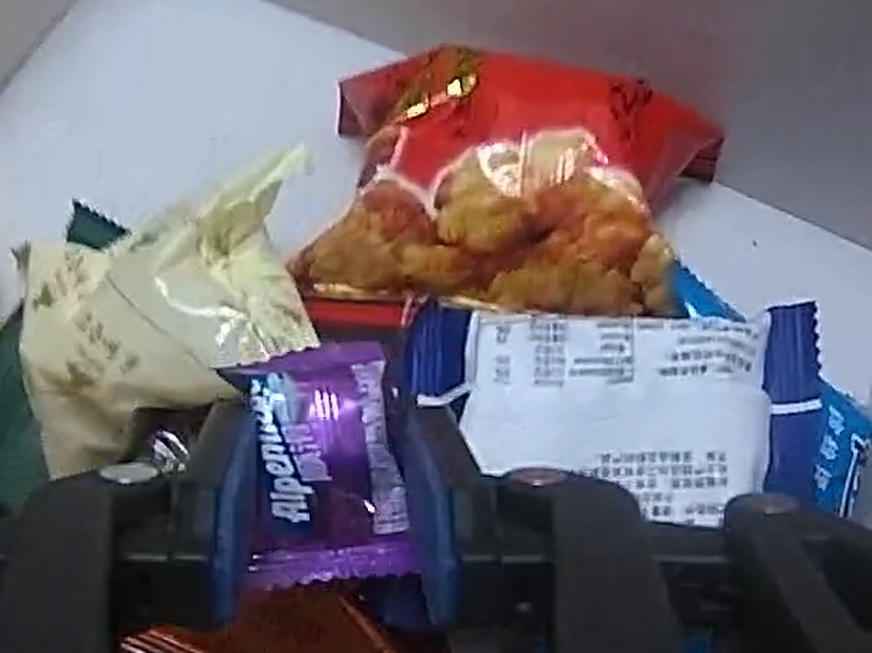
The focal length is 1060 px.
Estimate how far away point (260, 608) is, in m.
0.178
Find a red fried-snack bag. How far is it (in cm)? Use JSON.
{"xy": [509, 180], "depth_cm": 22.3}
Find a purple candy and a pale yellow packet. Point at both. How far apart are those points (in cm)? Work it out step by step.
Purple candy: at (335, 507), depth ≈ 14.4 cm
Pale yellow packet: at (129, 328), depth ≈ 21.2 cm
Difference across the image ≈ 4.5 cm
Depth difference = 21.2 − 14.4 = 6.8 cm
Straight-line distance = √(difference across the image² + depth difference²) = √(4.5² + 6.8²) = 8.2 cm
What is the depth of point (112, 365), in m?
0.212
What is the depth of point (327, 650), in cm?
17.6
